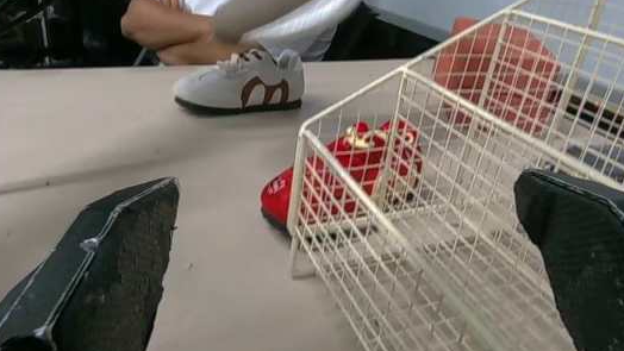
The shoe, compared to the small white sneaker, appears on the right side in the image.
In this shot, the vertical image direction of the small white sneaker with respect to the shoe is up.
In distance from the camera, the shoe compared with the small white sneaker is closer.
